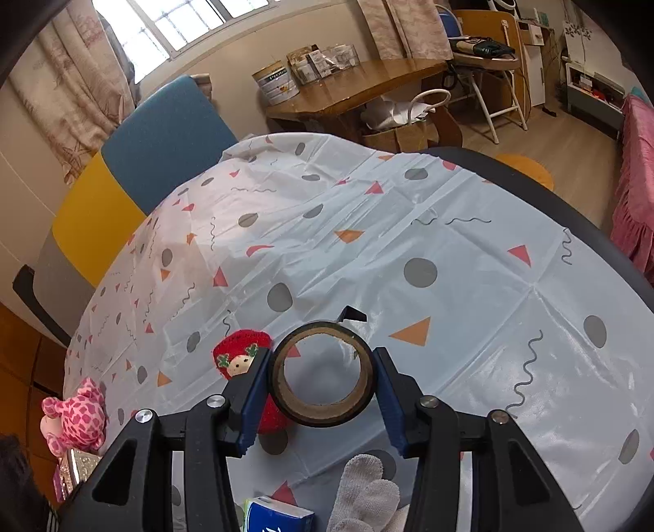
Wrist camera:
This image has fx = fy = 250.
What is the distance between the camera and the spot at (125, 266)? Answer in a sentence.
The depth is 52.7 cm.

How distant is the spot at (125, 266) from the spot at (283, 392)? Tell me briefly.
About 67.5 cm apart.

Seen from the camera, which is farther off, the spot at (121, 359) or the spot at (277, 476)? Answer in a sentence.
The spot at (121, 359) is further.

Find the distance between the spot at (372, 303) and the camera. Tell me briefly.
Roughly 21.8 cm.

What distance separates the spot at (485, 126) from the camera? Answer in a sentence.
It's about 100.3 cm away.

